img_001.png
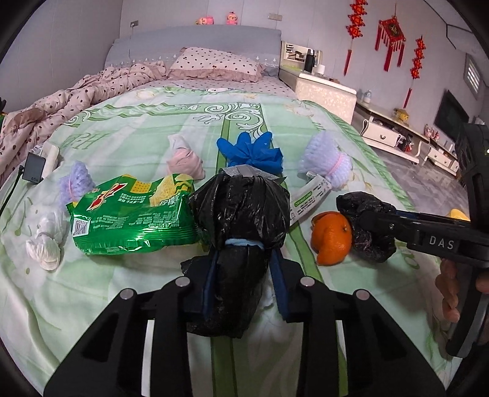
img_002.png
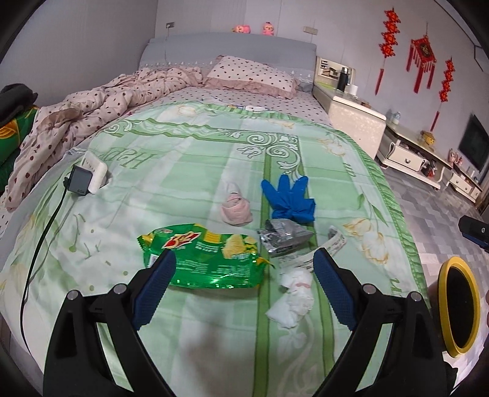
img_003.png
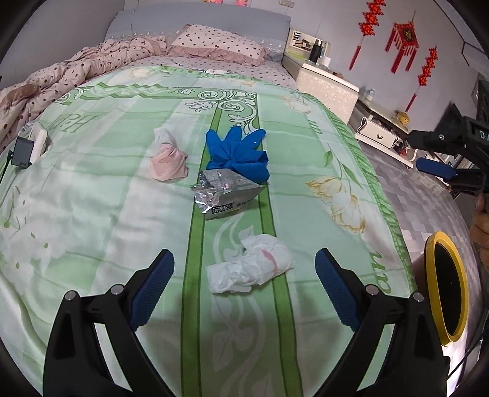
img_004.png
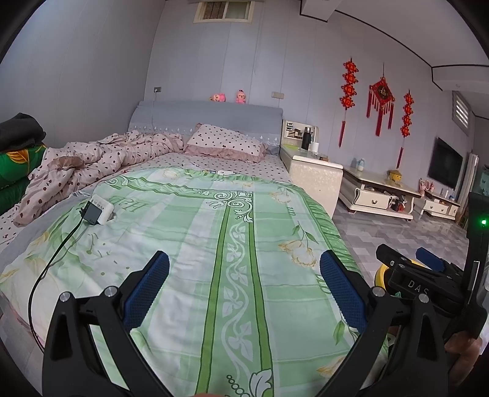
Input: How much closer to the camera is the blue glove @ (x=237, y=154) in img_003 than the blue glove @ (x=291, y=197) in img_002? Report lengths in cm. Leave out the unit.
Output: 8.1
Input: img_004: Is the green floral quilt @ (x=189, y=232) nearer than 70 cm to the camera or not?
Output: Yes.
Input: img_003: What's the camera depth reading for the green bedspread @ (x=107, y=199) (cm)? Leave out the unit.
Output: 19.7
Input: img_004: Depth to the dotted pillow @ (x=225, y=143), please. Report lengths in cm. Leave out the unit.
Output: 175.9
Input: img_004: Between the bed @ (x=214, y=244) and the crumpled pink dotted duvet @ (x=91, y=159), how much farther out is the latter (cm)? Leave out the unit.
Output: 43.7
